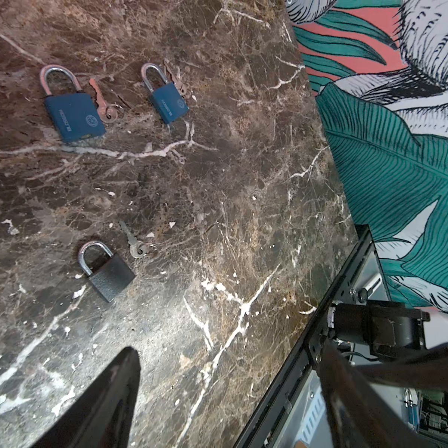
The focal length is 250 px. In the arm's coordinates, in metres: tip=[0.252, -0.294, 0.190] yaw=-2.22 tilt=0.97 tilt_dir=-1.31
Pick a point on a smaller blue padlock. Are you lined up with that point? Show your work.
Smaller blue padlock: pixel (168, 101)
Spot straight below the gripper: (91, 317)
Error right in the picture ≈ 0.050 m
Error up in the picture ≈ 0.216 m
Picture right, in the arm's axes = (cos(yaw), sin(yaw)) = (cos(-2.22), sin(-2.22)) = (-0.605, -0.797)
Picture up, in the arm's axes = (-sin(yaw), cos(yaw)) = (0.797, -0.605)
Move = error right × picture right + error up × picture up = 0.050 × (-0.605, -0.797) + 0.216 × (0.797, -0.605) = (0.142, -0.171) m
Target = tip + move = (0.252, -0.294) + (0.142, -0.171) = (0.394, -0.465) m
Distance to move = √(0.142² + (-0.171)²) = 0.222 m
Lined up (within 0.02 m)? 0.222 ≥ 0.02, so no
